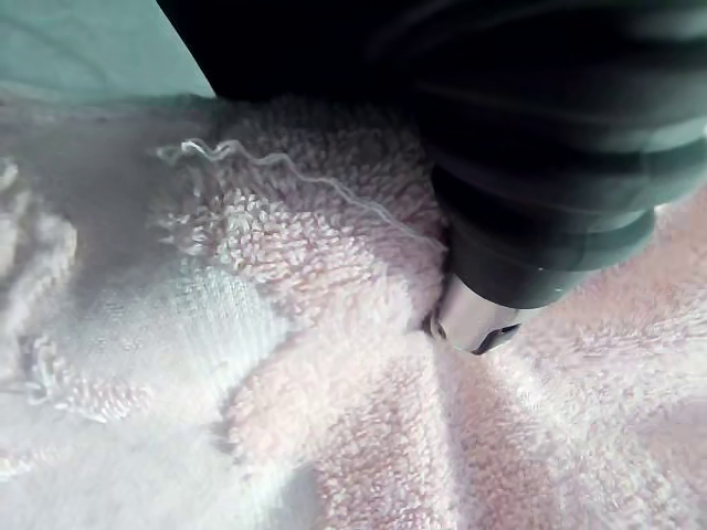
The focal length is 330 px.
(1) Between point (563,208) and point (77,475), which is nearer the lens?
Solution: Point (563,208).
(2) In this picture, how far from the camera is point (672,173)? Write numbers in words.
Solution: Six centimetres.
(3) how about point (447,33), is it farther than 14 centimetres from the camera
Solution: No.
